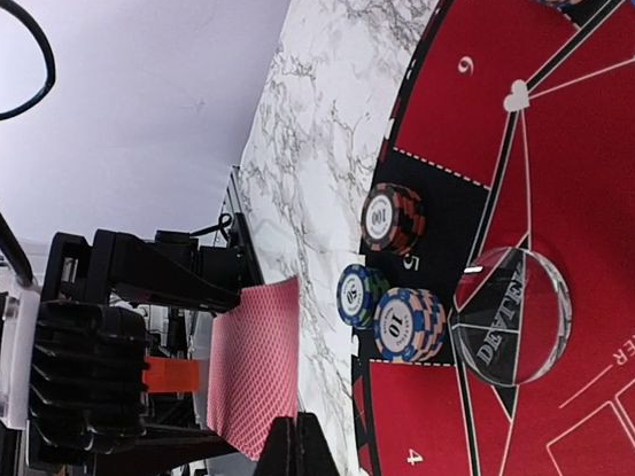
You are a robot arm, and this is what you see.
does point (194,112) sit further than 10 inches away from the lens
Return JSON. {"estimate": true}
does point (441,252) sit further than 10 inches away from the lens
Return JSON. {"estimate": false}
does point (581,374) sit further than 2.6 inches away from the lens
Return JSON. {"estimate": true}
does point (113,204) sit further than 10 inches away from the lens
Return JSON. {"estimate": true}
does point (231,350) sit further than 10 inches away from the lens
Return JSON. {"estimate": false}
